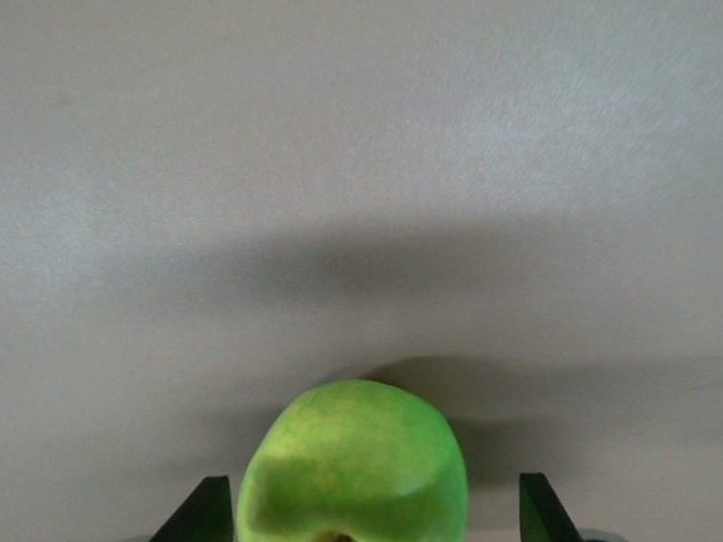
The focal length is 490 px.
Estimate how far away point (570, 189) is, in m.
0.18
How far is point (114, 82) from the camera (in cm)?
19.1
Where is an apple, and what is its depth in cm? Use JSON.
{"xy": [352, 503], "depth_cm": 15.0}
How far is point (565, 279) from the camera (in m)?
0.18
